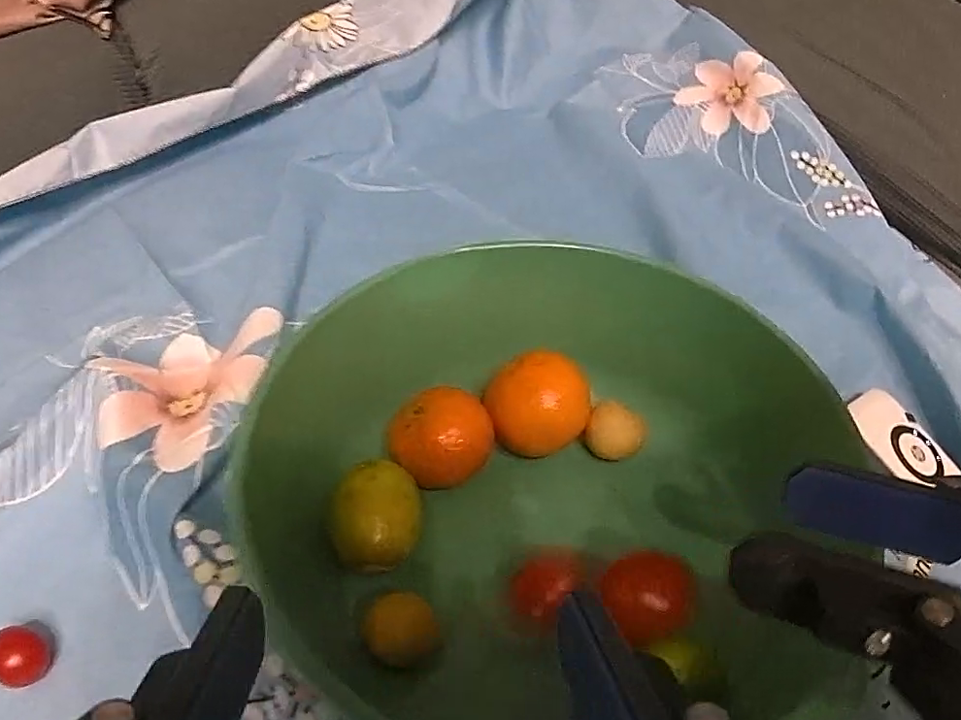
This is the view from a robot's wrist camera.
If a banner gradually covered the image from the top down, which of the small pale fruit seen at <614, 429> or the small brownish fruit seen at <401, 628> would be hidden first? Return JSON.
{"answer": "the small pale fruit"}

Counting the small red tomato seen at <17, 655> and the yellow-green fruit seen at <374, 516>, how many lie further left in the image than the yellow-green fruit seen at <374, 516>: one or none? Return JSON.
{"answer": "one"}

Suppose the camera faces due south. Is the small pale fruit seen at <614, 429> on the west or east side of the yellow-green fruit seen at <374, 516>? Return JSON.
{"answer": "west"}

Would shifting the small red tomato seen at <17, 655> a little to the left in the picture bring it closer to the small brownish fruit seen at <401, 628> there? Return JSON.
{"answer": "no"}

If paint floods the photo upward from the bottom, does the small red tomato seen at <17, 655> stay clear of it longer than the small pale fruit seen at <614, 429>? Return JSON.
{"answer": "no"}

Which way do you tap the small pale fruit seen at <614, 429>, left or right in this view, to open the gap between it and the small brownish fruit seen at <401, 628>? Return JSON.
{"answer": "right"}

